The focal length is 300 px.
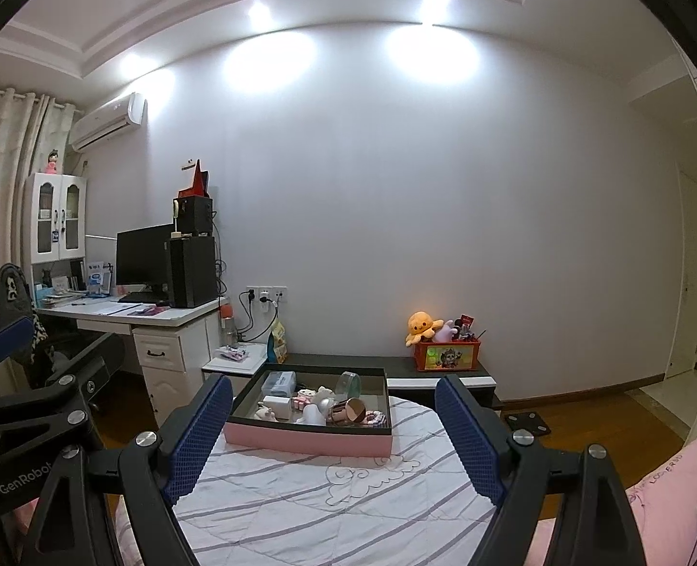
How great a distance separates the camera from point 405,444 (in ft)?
1.42

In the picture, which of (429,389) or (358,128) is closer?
(429,389)

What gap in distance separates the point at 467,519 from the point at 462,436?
304mm

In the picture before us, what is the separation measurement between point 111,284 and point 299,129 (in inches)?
66.74

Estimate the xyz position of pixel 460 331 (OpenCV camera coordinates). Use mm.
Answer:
(603, 252, 1499)

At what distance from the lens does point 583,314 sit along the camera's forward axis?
4.901 ft

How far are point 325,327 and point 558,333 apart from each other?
4.809 ft

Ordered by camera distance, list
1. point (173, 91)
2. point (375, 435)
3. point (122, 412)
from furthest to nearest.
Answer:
point (173, 91) → point (122, 412) → point (375, 435)

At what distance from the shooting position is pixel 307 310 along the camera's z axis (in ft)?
5.28

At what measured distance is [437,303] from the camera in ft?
5.12

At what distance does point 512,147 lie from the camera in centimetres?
142.7

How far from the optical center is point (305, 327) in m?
1.62

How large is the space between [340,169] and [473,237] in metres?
0.80

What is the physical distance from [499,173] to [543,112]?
0.64 m

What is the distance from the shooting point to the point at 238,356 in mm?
1402

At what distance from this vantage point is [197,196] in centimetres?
134.0

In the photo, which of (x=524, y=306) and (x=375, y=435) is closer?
(x=375, y=435)

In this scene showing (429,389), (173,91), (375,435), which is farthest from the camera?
(173,91)

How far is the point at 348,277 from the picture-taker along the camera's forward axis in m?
1.57

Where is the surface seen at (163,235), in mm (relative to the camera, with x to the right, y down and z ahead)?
(-1059, -292, 1461)

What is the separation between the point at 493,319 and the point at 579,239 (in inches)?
31.88

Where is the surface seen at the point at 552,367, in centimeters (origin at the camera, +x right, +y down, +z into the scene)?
(134.1, 52.3, 155.5)

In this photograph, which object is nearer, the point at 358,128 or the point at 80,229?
the point at 358,128
